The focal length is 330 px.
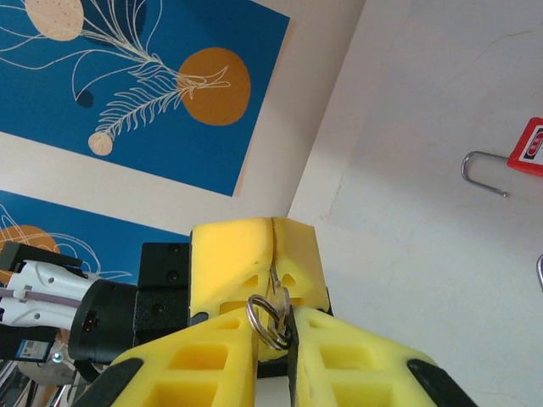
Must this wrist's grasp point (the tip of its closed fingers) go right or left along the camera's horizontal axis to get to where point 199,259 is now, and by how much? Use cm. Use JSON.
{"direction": "left", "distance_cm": 2.5}

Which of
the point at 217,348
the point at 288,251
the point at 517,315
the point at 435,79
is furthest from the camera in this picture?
the point at 435,79

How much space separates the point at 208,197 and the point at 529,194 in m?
0.630

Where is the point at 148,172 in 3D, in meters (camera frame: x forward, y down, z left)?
(0.742, -0.069, 0.271)

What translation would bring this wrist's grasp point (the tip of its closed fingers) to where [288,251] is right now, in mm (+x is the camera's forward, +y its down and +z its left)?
(10, -19, -4)

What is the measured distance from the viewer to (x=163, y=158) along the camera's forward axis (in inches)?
29.06

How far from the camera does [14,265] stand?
0.327 m

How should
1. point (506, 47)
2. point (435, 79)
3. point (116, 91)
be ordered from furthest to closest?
point (116, 91), point (435, 79), point (506, 47)

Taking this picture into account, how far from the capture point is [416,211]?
36.2 cm

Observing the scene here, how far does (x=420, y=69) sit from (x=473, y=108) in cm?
13.1

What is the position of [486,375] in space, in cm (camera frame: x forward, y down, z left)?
(24.3, 12.6, -16.0)

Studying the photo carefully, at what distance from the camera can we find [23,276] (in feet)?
1.054

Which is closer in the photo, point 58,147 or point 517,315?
point 517,315

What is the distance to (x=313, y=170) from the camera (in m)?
0.689

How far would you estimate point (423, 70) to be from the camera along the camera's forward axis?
1.377 ft

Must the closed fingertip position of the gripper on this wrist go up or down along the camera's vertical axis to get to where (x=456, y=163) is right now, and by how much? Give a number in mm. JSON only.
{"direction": "up", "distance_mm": 73}

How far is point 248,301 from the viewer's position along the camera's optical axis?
8.8cm

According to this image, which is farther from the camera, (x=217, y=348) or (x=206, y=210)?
(x=206, y=210)

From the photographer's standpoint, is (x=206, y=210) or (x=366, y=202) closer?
(x=366, y=202)

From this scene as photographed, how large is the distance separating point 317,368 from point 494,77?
1.162 feet

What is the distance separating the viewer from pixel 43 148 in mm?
693

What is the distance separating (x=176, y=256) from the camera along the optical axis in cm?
17.3

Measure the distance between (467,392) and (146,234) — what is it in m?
0.693

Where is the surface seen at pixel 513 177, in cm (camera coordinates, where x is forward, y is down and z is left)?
(26.5, -2.1, -19.6)

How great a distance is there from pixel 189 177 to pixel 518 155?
0.633m

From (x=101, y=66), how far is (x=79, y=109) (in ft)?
0.328

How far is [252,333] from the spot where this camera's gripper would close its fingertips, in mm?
19
